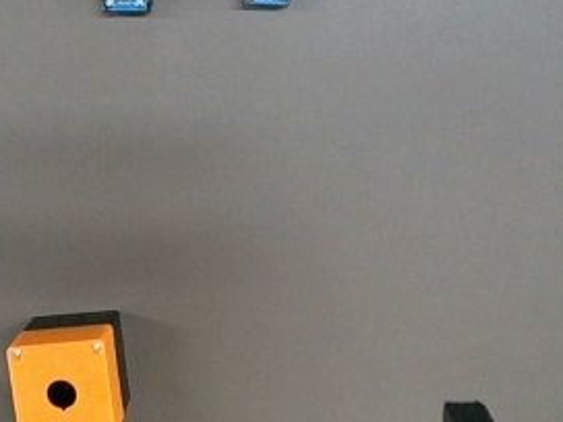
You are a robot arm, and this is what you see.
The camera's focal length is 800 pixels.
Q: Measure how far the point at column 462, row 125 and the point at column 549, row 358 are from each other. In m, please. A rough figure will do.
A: 0.20 metres
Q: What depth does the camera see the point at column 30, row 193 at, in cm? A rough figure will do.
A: 62 centimetres
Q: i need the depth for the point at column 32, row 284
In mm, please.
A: 640 millimetres
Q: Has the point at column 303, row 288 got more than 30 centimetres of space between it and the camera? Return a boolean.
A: true
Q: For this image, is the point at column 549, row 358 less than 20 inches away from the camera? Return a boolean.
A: false
